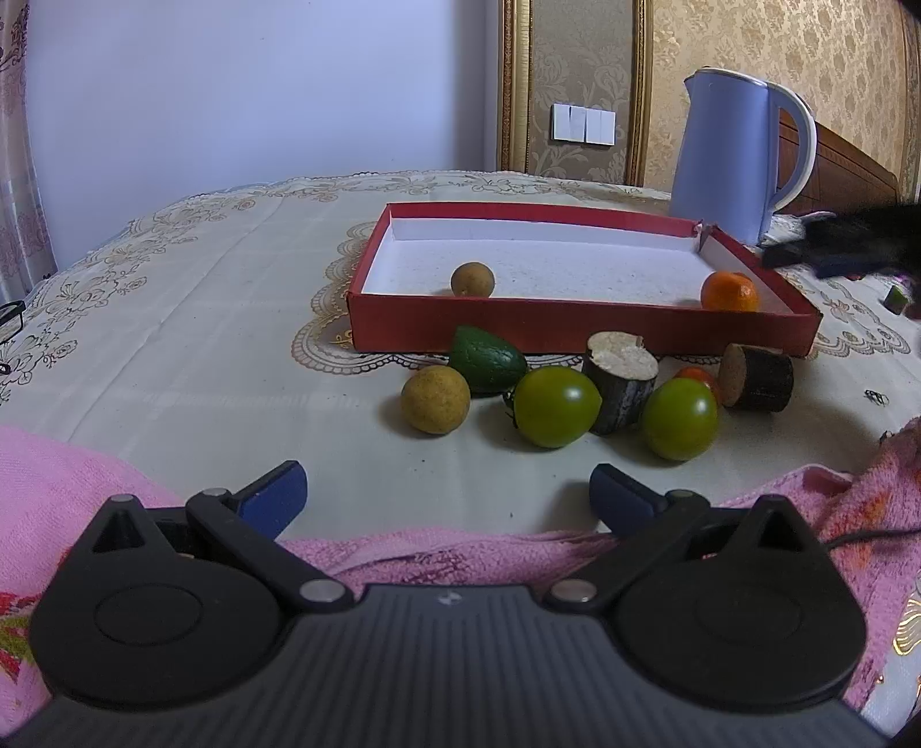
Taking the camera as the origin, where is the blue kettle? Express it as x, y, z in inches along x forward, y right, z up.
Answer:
(16.6, 13.5, 8.8)
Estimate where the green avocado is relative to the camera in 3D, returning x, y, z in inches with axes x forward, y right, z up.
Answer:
(7.2, 0.7, 0.0)
